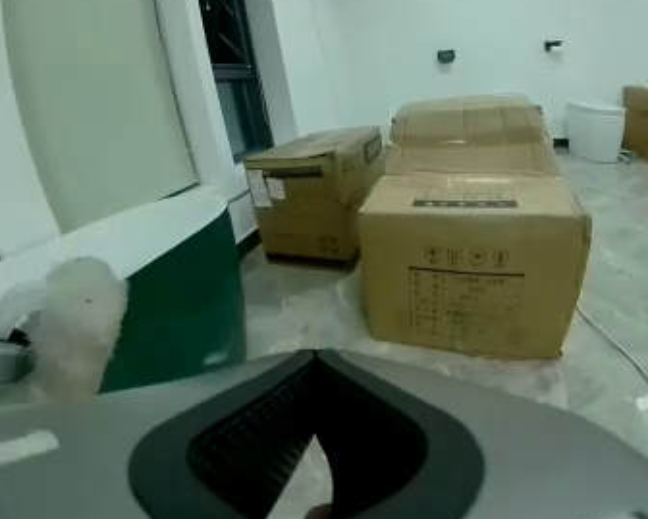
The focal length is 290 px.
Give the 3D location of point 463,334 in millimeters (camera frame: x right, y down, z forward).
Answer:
(377, 213, 755)

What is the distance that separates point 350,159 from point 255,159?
1.329ft

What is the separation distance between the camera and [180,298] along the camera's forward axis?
21.72 inches

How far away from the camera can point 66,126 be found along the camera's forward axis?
0.778 metres

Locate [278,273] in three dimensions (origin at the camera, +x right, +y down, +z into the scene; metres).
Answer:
(-0.213, 0.066, 1.369)

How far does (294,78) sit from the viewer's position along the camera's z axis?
69.53 inches

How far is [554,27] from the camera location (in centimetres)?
168.9

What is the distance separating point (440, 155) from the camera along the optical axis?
85.7cm

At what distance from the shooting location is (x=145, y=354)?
0.468 metres

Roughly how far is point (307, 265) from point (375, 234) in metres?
0.680

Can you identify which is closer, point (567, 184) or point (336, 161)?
point (567, 184)

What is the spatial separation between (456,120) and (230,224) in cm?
79.6

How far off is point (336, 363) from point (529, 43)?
3220 millimetres

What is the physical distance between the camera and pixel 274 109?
6.043 feet

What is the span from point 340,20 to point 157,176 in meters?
2.478

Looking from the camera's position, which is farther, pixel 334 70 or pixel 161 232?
pixel 334 70

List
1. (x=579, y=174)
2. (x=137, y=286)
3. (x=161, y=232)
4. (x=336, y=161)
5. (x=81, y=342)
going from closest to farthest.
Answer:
1. (x=81, y=342)
2. (x=137, y=286)
3. (x=161, y=232)
4. (x=336, y=161)
5. (x=579, y=174)

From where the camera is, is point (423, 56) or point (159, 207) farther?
point (423, 56)

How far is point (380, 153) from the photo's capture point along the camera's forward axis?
149.0 centimetres

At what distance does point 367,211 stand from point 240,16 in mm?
1856

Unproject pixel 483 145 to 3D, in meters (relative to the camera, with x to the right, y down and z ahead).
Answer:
(0.506, -0.344, 0.803)

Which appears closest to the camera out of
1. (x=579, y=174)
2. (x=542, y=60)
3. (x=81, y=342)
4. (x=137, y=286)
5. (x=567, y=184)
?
(x=81, y=342)

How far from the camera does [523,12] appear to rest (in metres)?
1.724
